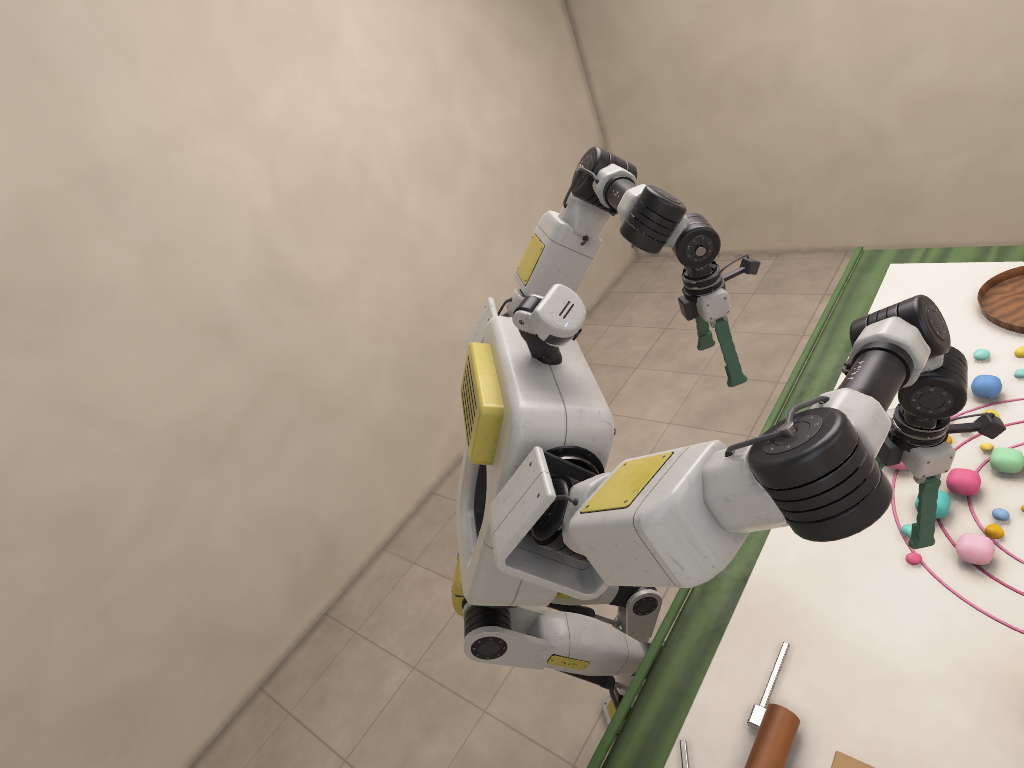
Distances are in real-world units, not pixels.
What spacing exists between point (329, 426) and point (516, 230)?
1.466 metres

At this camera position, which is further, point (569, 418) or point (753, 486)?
point (569, 418)

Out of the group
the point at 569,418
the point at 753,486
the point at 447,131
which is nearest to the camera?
the point at 753,486

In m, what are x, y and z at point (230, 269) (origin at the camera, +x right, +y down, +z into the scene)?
(-1.004, -0.408, 2.254)

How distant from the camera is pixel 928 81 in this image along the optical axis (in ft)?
9.090

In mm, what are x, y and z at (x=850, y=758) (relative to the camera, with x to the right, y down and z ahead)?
(525, 580, 980)

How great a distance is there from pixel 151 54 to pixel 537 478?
2.000 metres

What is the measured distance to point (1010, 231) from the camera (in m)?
2.955

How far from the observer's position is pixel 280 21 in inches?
90.41

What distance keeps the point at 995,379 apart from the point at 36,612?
2666mm

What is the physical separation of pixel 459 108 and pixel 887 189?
2.146 meters

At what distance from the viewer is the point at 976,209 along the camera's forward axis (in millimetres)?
2977

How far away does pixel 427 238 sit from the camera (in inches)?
114.85

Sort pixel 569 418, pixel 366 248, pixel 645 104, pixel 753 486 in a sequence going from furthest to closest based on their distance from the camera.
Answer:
pixel 645 104, pixel 366 248, pixel 569 418, pixel 753 486

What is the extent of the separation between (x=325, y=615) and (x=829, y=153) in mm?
3257

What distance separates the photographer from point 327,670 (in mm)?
2456

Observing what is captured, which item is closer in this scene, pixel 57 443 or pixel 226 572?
pixel 57 443

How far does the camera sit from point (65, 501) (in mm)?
1949

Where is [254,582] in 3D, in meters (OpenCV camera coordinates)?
(-0.998, 0.769, 2.449)

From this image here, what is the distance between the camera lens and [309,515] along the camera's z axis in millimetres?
2601

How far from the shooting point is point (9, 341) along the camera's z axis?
1805 mm

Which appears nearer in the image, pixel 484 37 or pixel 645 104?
pixel 484 37

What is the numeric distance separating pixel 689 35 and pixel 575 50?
66.8 cm
